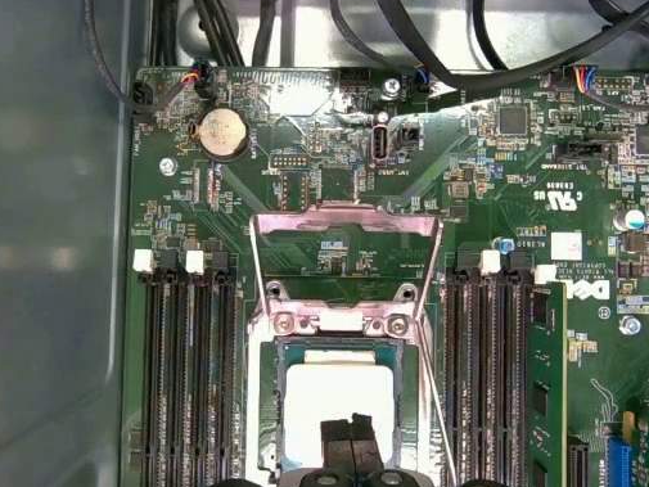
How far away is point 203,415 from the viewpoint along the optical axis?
21.0 centimetres

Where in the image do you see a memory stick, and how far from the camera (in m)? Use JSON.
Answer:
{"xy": [546, 368], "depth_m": 0.192}

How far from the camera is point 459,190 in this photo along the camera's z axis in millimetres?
214

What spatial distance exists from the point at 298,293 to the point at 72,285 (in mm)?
86

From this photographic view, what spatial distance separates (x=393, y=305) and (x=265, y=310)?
2.06 inches

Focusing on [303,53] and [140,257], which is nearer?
[140,257]

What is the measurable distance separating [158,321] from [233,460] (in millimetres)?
65

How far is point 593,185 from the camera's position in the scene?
21.5 cm

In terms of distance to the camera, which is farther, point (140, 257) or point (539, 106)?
point (539, 106)

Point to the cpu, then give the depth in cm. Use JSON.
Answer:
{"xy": [341, 392], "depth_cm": 20.4}

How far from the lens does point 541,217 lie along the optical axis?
21.4cm

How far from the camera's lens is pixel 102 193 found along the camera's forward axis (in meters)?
0.195

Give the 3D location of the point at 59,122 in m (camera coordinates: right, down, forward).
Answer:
(-0.086, -0.039, 0.163)

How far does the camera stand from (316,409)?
203 millimetres

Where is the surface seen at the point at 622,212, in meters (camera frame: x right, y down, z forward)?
(0.124, -0.013, 0.212)

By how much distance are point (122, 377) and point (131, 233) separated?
61 mm

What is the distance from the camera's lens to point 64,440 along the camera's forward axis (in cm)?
17.1

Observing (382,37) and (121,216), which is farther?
(382,37)

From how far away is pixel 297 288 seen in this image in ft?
0.703
